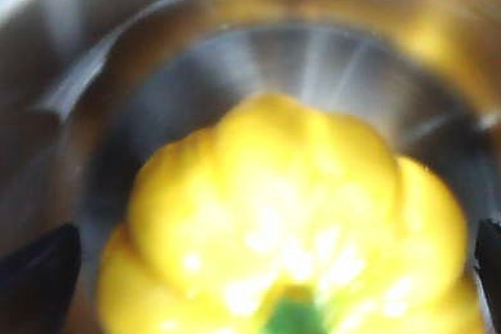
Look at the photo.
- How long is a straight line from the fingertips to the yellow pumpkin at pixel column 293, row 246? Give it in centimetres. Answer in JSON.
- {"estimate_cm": 2.5}
